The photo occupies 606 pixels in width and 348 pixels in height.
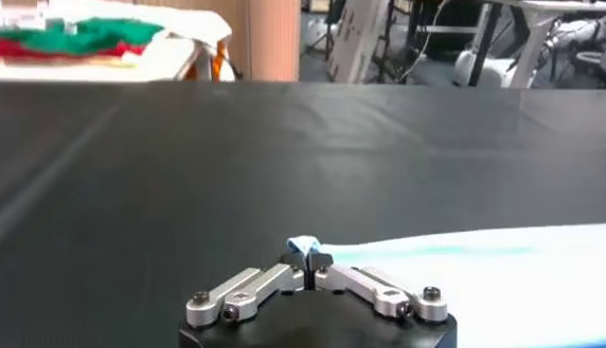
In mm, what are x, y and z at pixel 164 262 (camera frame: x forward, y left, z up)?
(230, 93, -60)

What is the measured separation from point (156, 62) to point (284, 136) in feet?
1.097

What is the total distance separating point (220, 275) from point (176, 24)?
0.732 metres

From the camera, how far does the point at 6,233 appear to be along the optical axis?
0.244 meters

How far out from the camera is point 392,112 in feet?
1.451

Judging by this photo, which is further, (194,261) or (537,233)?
(537,233)

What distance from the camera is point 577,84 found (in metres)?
2.845

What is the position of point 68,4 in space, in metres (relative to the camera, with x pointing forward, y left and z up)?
(0.635, 0.440, 0.317)

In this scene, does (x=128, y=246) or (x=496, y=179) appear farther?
(x=496, y=179)

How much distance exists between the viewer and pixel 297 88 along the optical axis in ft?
1.618

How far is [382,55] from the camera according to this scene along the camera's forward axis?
7.058ft

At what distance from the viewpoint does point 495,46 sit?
2.973 meters

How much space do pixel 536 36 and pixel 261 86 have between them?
5.137ft

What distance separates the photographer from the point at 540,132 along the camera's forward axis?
0.414 meters

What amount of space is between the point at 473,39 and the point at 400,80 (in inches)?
80.58

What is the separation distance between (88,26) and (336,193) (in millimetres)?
558

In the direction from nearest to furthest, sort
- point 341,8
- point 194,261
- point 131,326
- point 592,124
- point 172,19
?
1. point 131,326
2. point 194,261
3. point 592,124
4. point 172,19
5. point 341,8

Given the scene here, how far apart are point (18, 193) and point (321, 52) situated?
11.866ft

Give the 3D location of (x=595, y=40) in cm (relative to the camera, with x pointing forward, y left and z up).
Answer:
(180.0, -148.3, 67.5)

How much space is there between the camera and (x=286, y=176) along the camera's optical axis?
1.048 ft

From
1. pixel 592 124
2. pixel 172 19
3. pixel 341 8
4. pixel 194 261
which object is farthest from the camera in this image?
pixel 341 8

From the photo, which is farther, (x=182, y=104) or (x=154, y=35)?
(x=154, y=35)

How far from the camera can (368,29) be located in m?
2.321
